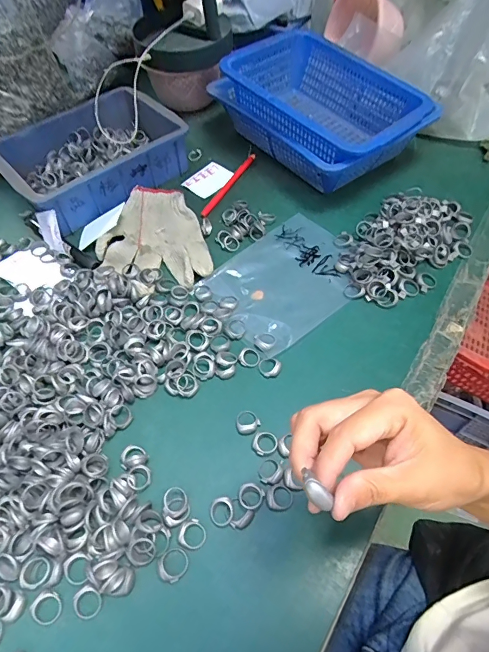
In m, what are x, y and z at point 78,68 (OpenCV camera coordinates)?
(-0.329, -0.510, 0.805)

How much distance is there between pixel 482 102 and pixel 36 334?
774mm

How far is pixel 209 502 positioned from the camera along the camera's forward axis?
1.172 ft

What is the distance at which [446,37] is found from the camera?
0.701 meters

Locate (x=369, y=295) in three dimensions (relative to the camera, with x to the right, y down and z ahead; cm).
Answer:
(14.8, -3.6, 48.1)

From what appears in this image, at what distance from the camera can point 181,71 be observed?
0.717 metres

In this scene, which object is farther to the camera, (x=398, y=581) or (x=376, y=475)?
(x=398, y=581)

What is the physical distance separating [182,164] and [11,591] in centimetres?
57.0

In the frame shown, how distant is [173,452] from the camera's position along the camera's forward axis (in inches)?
15.32

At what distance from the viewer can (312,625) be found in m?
0.307

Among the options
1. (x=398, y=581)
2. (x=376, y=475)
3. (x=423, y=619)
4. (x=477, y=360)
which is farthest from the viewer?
(x=477, y=360)

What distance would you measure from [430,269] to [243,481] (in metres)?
0.340

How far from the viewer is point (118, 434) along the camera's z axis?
1.308 feet

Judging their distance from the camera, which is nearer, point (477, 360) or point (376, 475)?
point (376, 475)

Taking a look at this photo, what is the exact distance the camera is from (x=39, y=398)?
0.414 metres

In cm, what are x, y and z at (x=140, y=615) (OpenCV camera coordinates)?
(-8.0, 22.5, 31.5)

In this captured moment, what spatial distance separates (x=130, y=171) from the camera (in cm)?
58.2

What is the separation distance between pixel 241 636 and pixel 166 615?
0.059 m

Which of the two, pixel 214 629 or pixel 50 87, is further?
pixel 50 87

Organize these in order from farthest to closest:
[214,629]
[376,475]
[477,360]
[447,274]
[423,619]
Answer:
[477,360]
[447,274]
[423,619]
[214,629]
[376,475]

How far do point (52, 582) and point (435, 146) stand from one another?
2.521 ft

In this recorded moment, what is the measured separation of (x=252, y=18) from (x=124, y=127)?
1.146 ft

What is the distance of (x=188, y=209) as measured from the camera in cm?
58.0
